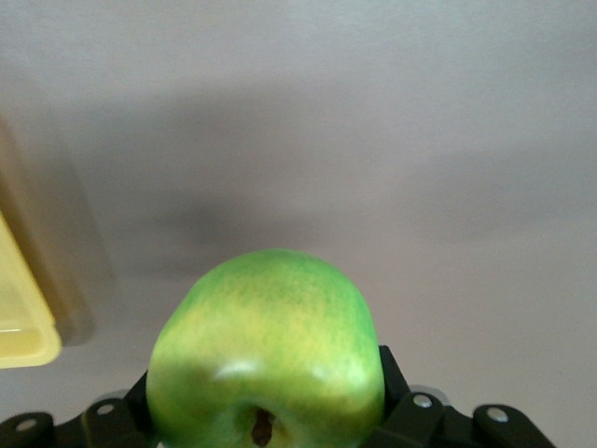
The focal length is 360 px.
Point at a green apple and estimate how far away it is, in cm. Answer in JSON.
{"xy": [266, 355], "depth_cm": 10.4}
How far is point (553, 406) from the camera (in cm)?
43.4
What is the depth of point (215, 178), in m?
0.306
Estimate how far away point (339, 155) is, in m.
0.296
